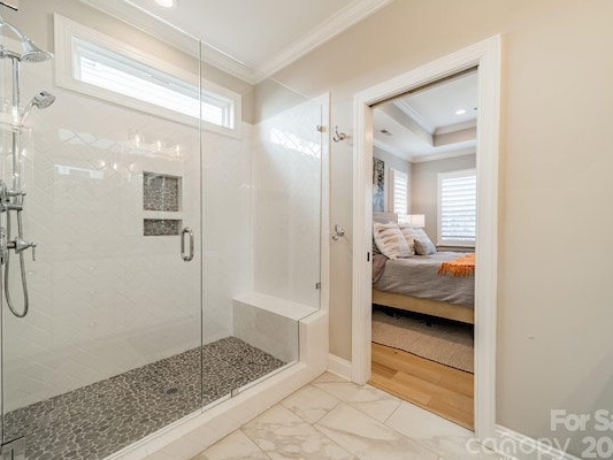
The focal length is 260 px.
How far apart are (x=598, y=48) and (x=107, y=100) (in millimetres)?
2710

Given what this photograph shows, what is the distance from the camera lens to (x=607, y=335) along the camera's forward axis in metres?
1.11

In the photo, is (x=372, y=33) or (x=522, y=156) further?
(x=372, y=33)

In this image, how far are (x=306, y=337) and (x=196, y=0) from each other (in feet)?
8.05

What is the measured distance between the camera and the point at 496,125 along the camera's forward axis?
1.32 meters

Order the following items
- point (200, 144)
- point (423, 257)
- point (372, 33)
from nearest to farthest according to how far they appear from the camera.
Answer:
1. point (372, 33)
2. point (200, 144)
3. point (423, 257)

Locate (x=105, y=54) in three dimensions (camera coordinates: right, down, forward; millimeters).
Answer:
(-1450, -1258, 1861)

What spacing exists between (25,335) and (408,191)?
563 cm

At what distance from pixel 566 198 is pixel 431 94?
8.52 ft

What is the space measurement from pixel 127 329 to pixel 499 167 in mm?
2616

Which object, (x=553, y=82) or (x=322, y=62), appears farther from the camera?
(x=322, y=62)

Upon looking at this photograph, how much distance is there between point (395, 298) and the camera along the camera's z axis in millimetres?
3097

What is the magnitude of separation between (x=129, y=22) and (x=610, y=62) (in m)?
2.77

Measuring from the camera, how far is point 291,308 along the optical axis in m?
2.26

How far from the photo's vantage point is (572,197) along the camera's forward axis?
117 centimetres

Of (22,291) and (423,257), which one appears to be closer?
(22,291)

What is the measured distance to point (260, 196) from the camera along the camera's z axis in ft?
8.67

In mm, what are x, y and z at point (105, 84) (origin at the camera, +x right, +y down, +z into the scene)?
(-1431, -1030, 1836)

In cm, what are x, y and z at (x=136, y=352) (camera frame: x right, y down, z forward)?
(-131, 94, 197)

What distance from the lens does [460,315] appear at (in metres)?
2.63

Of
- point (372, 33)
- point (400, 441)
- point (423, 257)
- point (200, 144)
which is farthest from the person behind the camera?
point (423, 257)

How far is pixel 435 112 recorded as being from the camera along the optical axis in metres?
3.82

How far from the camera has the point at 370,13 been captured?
5.93ft
